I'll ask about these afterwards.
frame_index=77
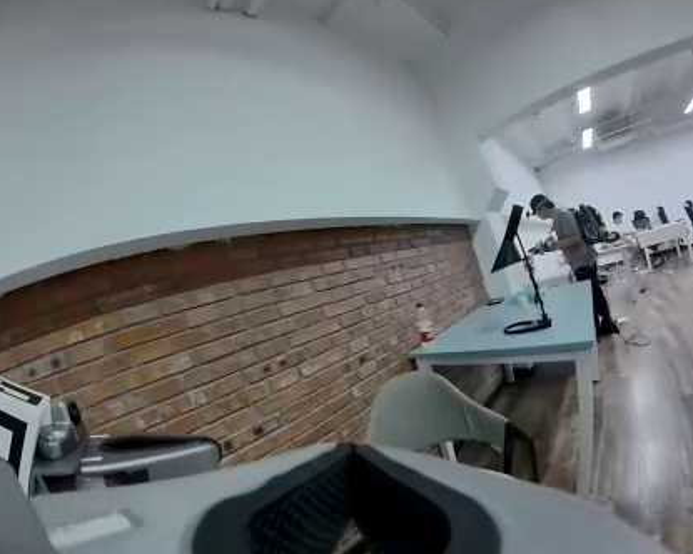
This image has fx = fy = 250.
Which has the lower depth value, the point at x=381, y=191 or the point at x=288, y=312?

point at x=288, y=312

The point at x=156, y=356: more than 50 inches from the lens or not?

Nope

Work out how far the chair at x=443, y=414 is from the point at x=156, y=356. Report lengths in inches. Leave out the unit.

36

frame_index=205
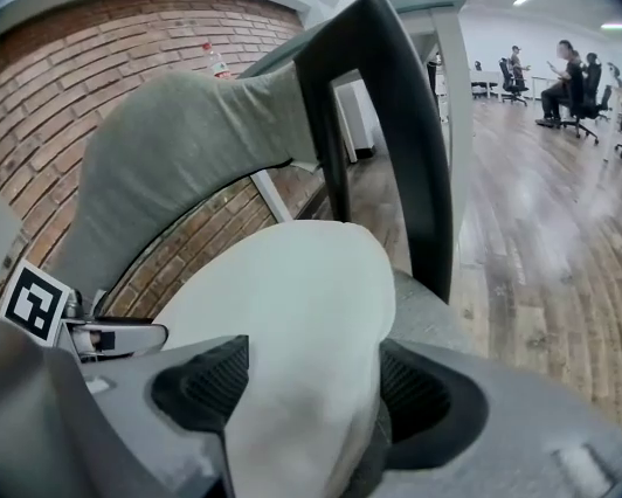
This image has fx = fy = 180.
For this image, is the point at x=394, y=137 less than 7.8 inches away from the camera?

Yep

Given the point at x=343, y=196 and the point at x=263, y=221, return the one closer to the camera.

point at x=343, y=196

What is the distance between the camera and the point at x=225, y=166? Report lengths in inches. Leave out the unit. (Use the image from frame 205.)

10

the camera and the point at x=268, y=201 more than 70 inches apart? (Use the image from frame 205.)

Nope

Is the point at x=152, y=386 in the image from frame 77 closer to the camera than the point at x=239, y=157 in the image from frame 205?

Nope

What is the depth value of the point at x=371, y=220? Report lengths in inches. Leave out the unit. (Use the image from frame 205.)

35

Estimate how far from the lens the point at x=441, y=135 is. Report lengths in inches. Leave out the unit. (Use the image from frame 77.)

77

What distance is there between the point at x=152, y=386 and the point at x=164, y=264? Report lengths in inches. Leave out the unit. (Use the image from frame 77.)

14

